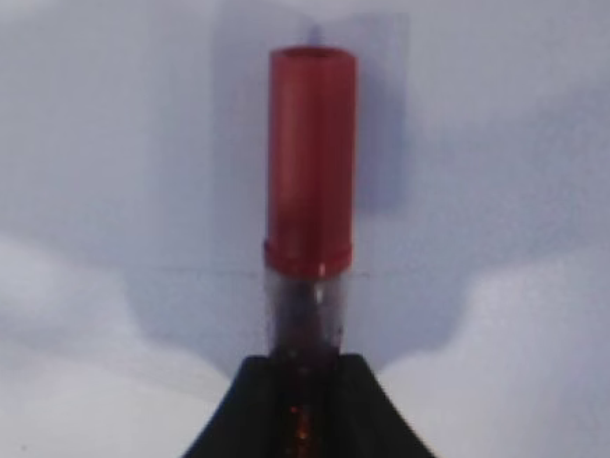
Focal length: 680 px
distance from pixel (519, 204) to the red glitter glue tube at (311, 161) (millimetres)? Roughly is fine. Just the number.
38
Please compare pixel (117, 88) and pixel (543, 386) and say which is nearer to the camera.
pixel (117, 88)
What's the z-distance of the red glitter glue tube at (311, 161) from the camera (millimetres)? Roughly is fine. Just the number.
96
